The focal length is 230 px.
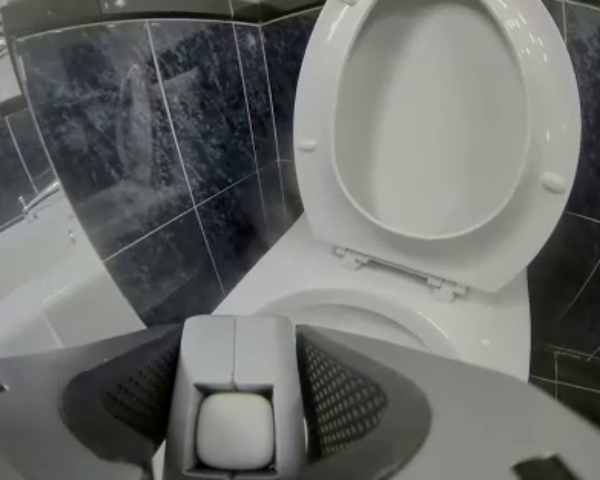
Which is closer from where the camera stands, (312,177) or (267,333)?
(267,333)

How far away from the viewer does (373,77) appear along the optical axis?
0.26m

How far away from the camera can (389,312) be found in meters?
0.33

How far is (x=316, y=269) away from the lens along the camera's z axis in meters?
0.37

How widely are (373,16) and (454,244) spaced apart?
27.8 centimetres

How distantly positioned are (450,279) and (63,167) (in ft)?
1.86

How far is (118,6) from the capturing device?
18.4 centimetres

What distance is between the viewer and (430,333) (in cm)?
28.4

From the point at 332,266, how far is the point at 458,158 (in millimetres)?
231

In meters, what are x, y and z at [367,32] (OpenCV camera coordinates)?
(0.096, -0.243, 0.217)

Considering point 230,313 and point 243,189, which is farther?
point 243,189

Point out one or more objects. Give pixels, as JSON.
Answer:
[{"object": "toilet brush", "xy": [232, 428]}]

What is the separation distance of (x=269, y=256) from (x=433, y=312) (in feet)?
0.85

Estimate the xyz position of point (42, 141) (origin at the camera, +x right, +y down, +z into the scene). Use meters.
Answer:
(-0.367, -0.130, 0.184)

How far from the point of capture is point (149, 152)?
0.35 m

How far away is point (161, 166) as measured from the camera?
0.38m

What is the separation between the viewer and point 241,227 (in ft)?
2.14

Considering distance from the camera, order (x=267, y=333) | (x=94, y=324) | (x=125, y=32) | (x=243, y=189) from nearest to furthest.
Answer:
(x=267, y=333), (x=125, y=32), (x=94, y=324), (x=243, y=189)
